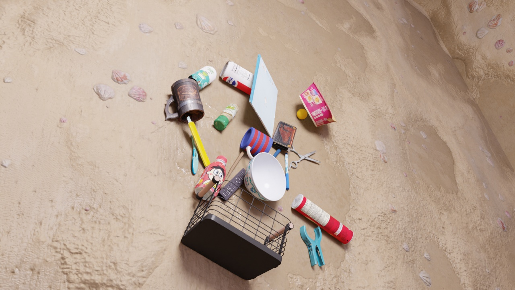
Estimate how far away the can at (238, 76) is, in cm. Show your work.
Edge pixels: (223, 68), (252, 84)
Actual span ≈ 11.7 cm
Span in pixels = √((252 − 223)² + (84 − 68)²) = 33 px
Focal length ≈ 370 px
Distance = focal length × actual span / span in pixels = 370 × 11.7 / 33 = 131.2 cm
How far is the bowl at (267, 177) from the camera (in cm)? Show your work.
Edge pixels: (264, 152), (264, 200)
Actual span ≈ 14.2 cm
Span in pixels = 200 − 152 = 48 px
Distance = focal length × actual span / span in pixels = 370 × 14.2 / 48 = 109.5 cm
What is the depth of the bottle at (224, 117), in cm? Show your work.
Edge pixels: (236, 105), (215, 129)
Actual span ≈ 10.0 cm
Span in pixels = √((236 − 215)² + (129 − 105)²) = 32 px
Distance = focal length × actual span / span in pixels = 370 × 10.0 / 32 = 115.6 cm
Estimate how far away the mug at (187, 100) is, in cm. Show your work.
Edge pixels: (184, 78), (184, 122)
Actual span ≈ 13.0 cm
Span in pixels = 122 − 78 = 44 px
Distance = focal length × actual span / span in pixels = 370 × 13.0 / 44 = 109.3 cm
